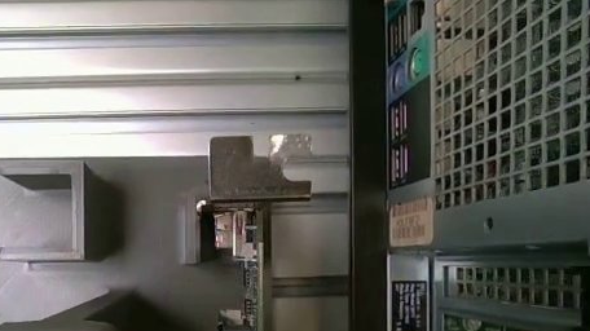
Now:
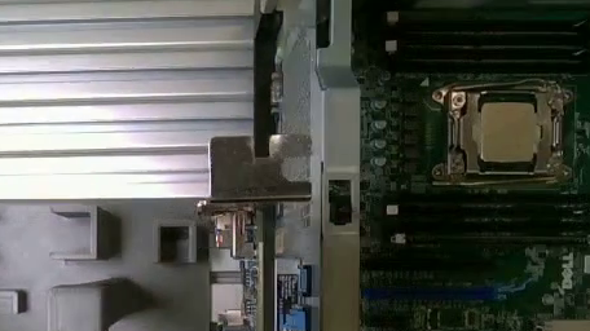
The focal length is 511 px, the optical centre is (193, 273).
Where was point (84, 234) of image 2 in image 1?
[62, 217]
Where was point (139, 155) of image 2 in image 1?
[152, 86]
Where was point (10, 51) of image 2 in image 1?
out of view
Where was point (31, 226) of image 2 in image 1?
out of view
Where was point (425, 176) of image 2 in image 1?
out of view
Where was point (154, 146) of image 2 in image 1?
[177, 72]
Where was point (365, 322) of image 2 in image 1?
out of view
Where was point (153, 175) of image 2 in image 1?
[176, 118]
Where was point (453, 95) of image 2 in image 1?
out of view
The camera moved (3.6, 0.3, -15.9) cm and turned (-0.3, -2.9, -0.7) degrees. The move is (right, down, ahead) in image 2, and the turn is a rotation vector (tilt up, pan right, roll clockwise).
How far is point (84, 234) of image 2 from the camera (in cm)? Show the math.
Same point in image 1: (62, 217)
Lens distortion: small
Without the rotation = (62, 217) rotated by (0.3, 2.9, 0.7) degrees = (90, 214)
Parallax in y = 214 - 234 = -20 px
Pixels from centre = 214 - 273 = -59 px
Depth = (focal length · move down - pixels from centre · move ahead) / parallax = (511 · 0.3 - (-59) · (-15.9)) / (-20) = (153.3 - 938.1) / (-20) = -784.8 / (-20) = 39.2 cm
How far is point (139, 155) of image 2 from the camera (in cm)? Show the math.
Same point in image 1: (152, 86)
Lens distortion: small
Without the rotation = (152, 86) rotated by (0.3, 2.9, 0.7) degrees = (180, 83)
Parallax in y = 83 - 155 = -72 px
Pixels from centre = 83 - 273 = -190 px
Depth = (focal length · move down - pixels from centre · move ahead) / parallax = (511 · 0.3 - (-190) · (-15.9)) / (-72) = (153.3 - 3021) / (-72) = -2867.7 / (-72) = 39.8 cm
